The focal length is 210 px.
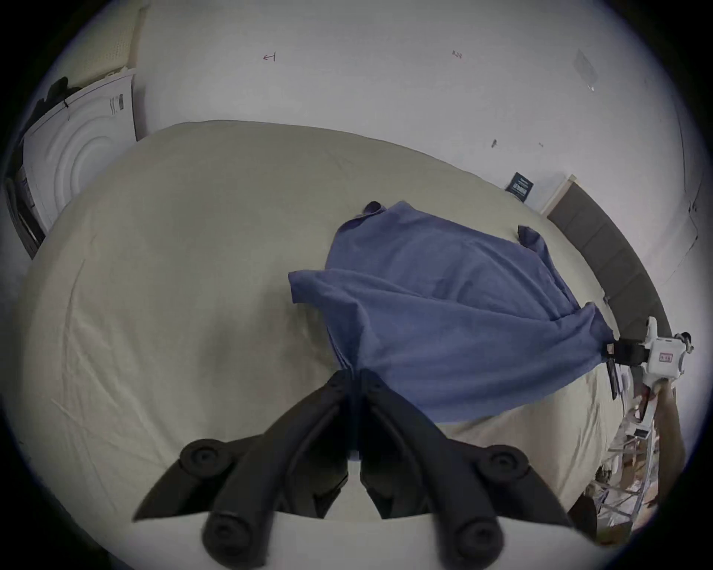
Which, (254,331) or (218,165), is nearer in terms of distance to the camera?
(254,331)

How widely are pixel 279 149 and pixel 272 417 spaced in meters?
0.51

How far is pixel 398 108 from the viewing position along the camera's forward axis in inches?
23.43

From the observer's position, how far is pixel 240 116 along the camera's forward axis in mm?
557

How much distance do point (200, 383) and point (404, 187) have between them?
463mm

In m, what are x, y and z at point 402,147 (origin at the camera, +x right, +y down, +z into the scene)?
(0.172, -0.520, 0.672)

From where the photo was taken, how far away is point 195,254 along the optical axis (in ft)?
0.61

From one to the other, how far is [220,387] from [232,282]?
0.328ft

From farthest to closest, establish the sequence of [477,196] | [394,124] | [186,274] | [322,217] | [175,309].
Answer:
[394,124], [477,196], [322,217], [186,274], [175,309]

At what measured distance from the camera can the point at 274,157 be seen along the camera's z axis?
1.198ft

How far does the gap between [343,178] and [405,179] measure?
168 millimetres

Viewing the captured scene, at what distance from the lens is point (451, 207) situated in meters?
0.42

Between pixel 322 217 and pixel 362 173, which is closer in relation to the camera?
pixel 322 217

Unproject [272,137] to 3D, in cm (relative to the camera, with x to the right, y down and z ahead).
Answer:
(-23.4, -41.3, 45.9)

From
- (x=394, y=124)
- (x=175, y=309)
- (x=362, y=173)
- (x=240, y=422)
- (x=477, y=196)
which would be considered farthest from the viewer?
(x=394, y=124)

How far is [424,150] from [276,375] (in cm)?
93.4

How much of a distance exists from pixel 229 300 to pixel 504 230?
59.7 cm

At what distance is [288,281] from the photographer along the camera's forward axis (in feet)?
0.66

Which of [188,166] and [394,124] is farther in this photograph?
[394,124]

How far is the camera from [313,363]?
0.16 meters

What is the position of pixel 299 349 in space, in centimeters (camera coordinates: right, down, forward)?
(-4.8, 5.3, 16.6)

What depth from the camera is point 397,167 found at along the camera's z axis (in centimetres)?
48.8

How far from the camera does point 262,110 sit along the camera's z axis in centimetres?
56.1
